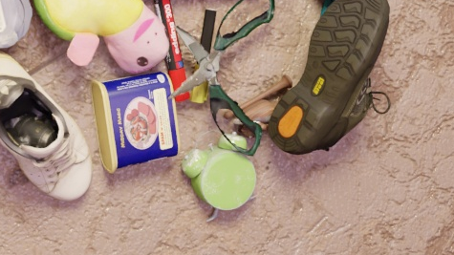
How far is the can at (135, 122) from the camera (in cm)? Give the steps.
Endpoints: (129, 76), (142, 163)
Real size ~ 11.0 cm
Apparent size = sqrt((142 - 129)**2 + (163 - 76)**2) = 88 px
Focal length ~ 880 px
Distance = focal length * real size / apparent size = 880 * 11.0 / 88 = 110.0 cm
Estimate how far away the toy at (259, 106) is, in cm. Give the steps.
Endpoints: (222, 119), (292, 81)
Real size ~ 10.7 cm
Apparent size = sqrt((292 - 222)**2 + (119 - 81)**2) = 80 px
Distance = focal length * real size / apparent size = 880 * 10.7 / 80 = 117.7 cm
